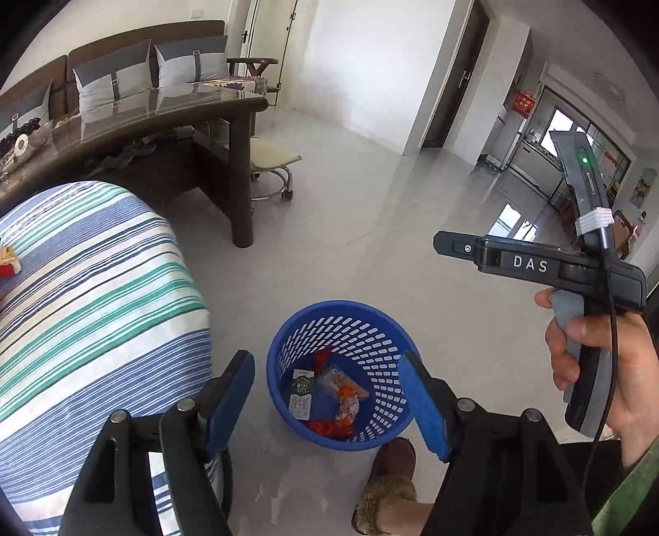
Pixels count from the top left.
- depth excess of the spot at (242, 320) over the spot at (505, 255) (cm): 52.1
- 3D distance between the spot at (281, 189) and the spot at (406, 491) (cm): 106.1
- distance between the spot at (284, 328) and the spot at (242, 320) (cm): 31.1
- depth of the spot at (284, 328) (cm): 37.8
